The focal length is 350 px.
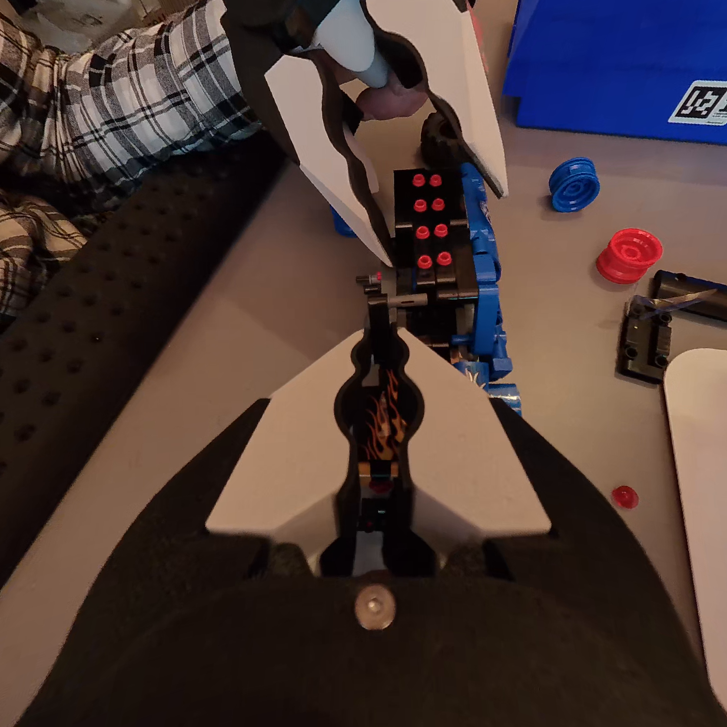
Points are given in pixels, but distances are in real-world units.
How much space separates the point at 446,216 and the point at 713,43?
252mm

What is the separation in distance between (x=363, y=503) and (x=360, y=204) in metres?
0.139

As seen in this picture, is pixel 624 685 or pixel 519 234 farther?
pixel 519 234

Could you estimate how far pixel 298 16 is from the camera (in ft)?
0.492

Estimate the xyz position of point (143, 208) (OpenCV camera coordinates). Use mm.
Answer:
(-169, -120, 281)

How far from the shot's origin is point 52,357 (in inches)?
9.15

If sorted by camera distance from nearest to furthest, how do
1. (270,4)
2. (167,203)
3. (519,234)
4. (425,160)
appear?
(270,4), (519,234), (167,203), (425,160)

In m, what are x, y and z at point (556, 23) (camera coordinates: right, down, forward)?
(0.134, -0.235, 0.237)

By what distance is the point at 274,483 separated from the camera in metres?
0.072

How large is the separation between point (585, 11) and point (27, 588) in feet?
1.569

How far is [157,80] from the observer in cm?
26.7

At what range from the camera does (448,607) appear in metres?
0.049

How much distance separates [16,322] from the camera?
0.243m

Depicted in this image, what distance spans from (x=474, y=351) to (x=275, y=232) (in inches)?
8.14

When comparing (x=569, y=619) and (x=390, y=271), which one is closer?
(x=569, y=619)

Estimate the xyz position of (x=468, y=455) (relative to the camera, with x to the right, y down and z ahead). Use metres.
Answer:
(0.024, 0.021, 0.077)

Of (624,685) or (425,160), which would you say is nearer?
(624,685)

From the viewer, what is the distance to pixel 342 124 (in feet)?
0.556

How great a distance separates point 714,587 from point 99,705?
0.233m

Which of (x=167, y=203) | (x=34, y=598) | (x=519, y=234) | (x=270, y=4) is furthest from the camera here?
(x=167, y=203)

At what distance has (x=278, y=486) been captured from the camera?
0.235 ft

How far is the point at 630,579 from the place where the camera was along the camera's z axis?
54mm

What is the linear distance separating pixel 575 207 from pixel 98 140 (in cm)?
38.6
